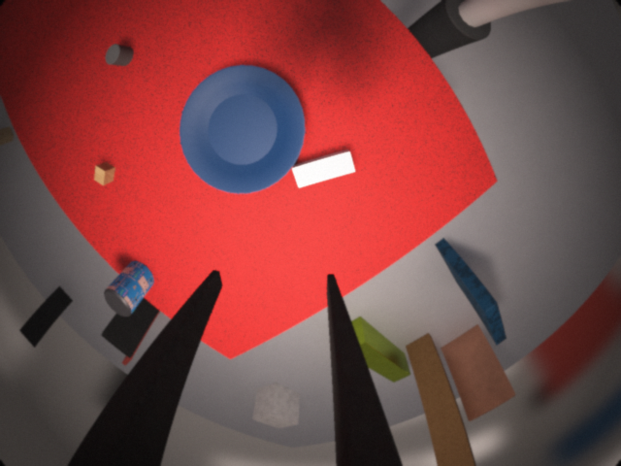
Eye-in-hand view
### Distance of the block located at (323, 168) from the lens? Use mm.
321 mm

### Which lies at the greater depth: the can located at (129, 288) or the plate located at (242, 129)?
the can

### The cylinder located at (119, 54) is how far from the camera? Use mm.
213 mm

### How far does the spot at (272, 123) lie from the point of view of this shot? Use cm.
31.1 cm

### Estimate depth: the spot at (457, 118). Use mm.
297 mm

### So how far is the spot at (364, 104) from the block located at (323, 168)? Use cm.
11.2 cm

